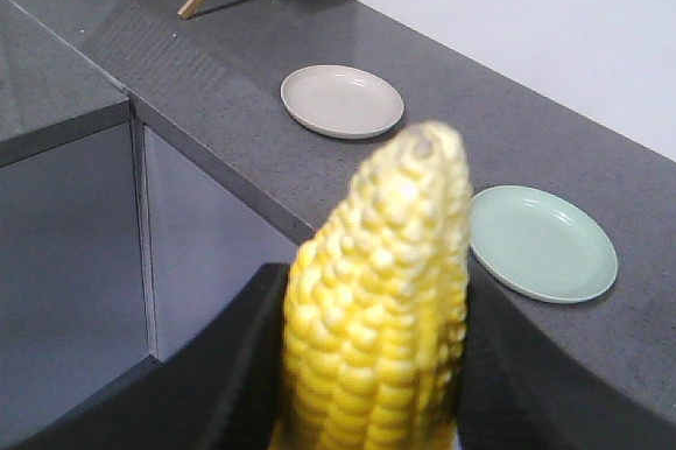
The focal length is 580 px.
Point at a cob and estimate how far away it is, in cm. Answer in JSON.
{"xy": [374, 331], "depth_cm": 9.6}
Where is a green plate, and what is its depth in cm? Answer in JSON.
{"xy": [537, 244], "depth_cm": 76.8}
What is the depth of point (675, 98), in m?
0.973
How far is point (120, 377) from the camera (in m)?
1.301
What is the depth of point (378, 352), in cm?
9.5
